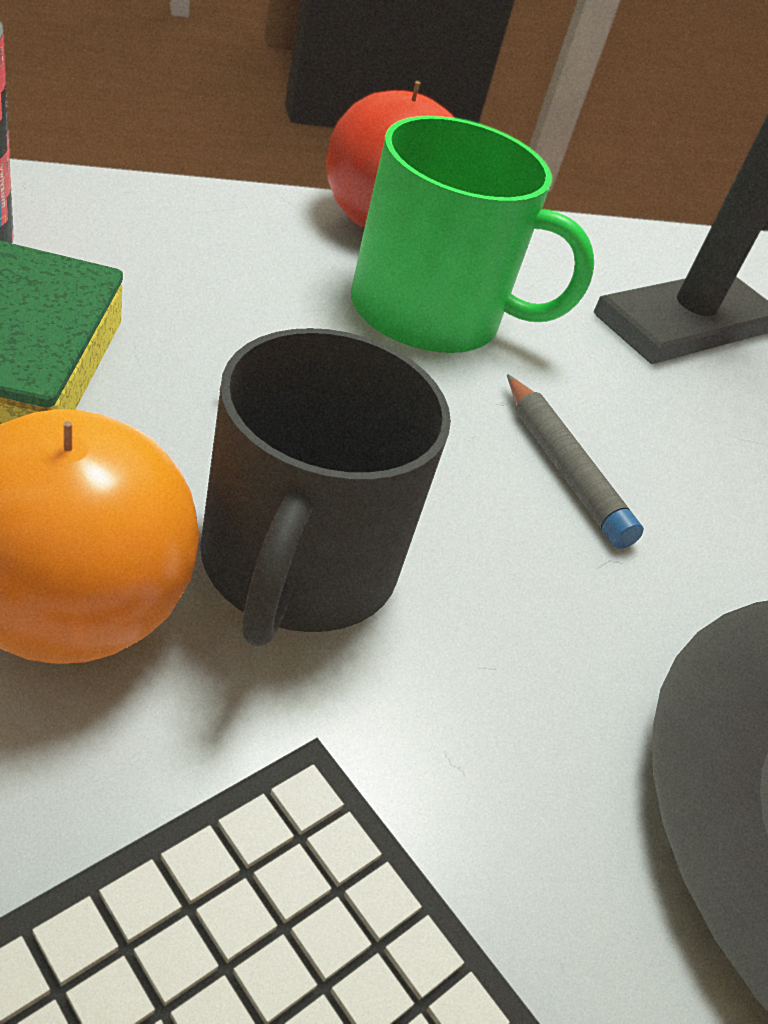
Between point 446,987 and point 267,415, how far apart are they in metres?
0.21

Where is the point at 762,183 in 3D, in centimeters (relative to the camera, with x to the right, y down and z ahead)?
(20.0, -17.4, 51.5)

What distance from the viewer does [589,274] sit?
19.32 inches

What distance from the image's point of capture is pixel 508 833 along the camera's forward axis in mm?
324

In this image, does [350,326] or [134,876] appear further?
[350,326]

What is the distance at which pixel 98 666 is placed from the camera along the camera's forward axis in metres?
0.34

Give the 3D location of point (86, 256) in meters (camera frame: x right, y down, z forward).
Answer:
(-0.154, -0.132, 0.504)

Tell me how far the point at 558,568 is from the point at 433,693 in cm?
9.3

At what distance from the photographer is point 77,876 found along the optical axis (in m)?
0.27

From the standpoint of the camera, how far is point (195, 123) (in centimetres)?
220.9

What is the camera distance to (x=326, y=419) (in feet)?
1.29

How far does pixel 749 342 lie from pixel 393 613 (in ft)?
1.10

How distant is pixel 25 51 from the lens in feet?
7.47

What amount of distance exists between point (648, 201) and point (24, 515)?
7.972ft

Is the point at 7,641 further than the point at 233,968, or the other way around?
the point at 7,641

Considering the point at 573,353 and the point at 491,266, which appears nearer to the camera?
the point at 491,266

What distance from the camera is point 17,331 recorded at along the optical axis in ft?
1.32

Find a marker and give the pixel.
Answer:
(576, 467)
